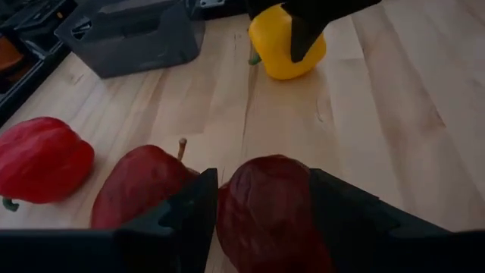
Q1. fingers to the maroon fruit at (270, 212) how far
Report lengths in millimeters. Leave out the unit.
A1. 29

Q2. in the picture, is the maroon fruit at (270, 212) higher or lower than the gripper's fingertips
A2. lower

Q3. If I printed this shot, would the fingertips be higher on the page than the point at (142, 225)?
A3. yes

